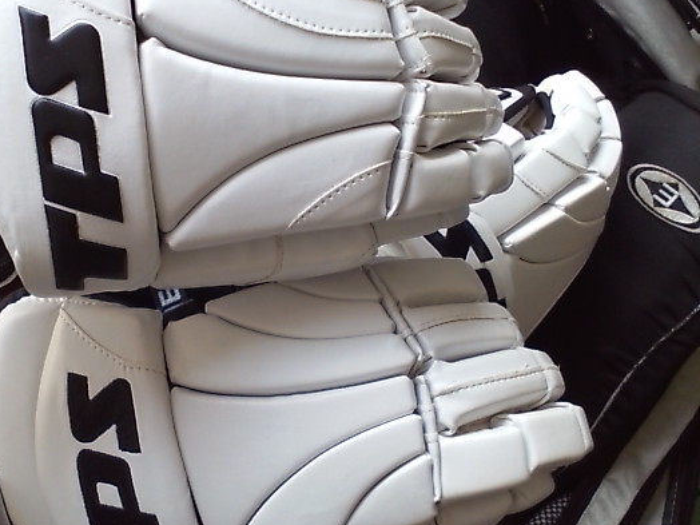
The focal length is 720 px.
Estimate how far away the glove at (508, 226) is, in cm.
58.0
